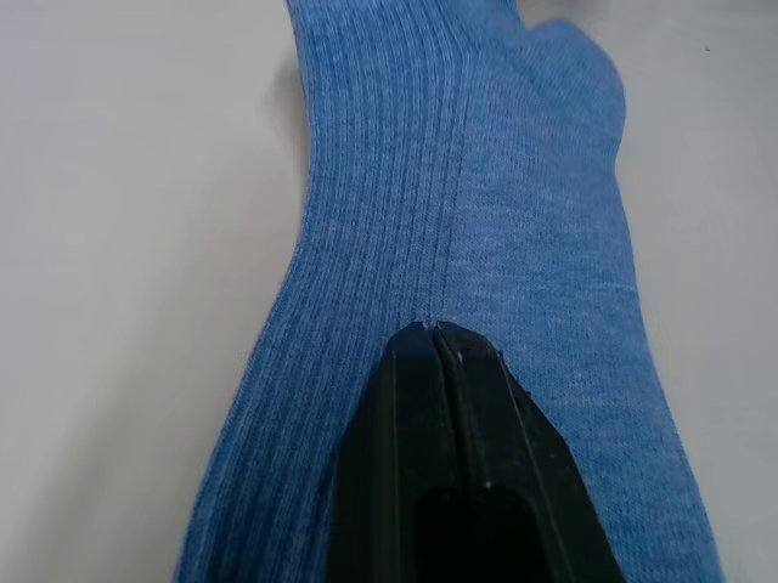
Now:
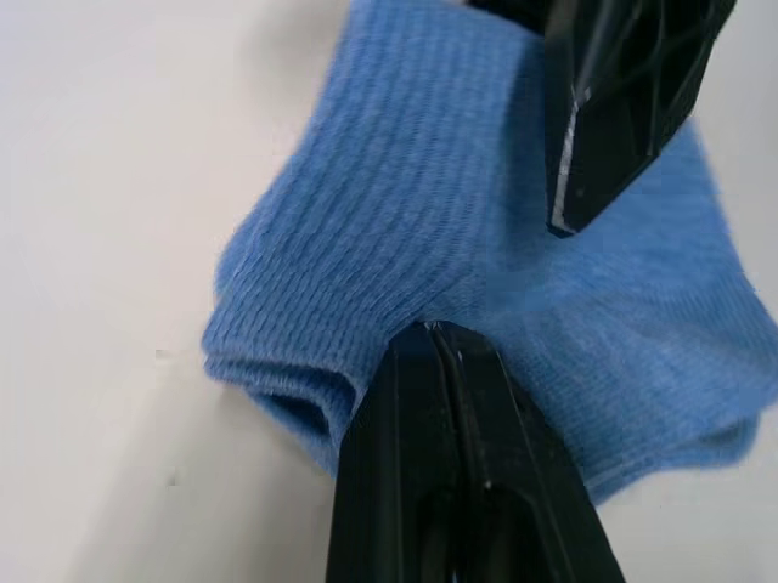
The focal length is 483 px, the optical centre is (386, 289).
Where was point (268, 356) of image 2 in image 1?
moved
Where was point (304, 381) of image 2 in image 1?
moved
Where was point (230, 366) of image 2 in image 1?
moved
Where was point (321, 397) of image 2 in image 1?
moved
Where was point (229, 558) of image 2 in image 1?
out of view
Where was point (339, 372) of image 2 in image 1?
moved
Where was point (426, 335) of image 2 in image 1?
on the gripper
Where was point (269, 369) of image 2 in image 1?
moved
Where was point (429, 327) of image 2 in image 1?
on the gripper
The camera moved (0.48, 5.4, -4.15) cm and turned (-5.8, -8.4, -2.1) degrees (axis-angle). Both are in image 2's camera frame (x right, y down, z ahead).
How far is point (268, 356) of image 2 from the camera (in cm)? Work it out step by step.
Match in image 1: it moved, so can't triangulate
Estimated depth ≈ 8.0 cm
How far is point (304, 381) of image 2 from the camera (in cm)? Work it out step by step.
Match in image 1: it moved, so can't triangulate
Estimated depth ≈ 8.4 cm
